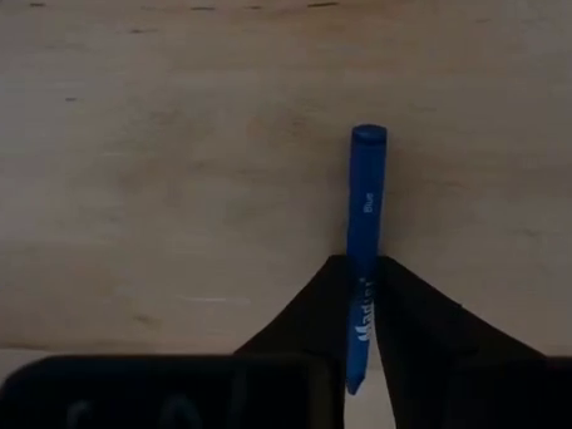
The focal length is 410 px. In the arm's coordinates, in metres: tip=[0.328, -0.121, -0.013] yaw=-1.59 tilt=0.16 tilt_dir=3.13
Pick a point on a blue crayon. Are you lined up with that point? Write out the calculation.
Blue crayon: pixel (365, 192)
Going straight down, the gripper lands at: (365, 273)
Gap right in the image ≈ -0.002 m
Gap up in the image ≈ 0.029 m
Image right, in the arm's axes = (cos(yaw), sin(yaw)) = (cos(-1.59), sin(-1.59)) = (-0.019, -1.000)
Image up, in the arm's axes = (-sin(yaw), cos(yaw)) = (1.000, -0.019)
Move = gap right * image right + gap up * image up = -0.002 * (-0.019, -1.000) + 0.029 * (1.000, -0.019) = (0.029, 0.001) m
Goal = tip + move = (0.328, -0.121) + (0.029, 0.001) = (0.357, -0.120) m
Distance to move = sqrt(0.029^2 + 0.001^2) = 0.029 m
Lined up (within 0.02 m)? 0.029 >= 0.02, so no
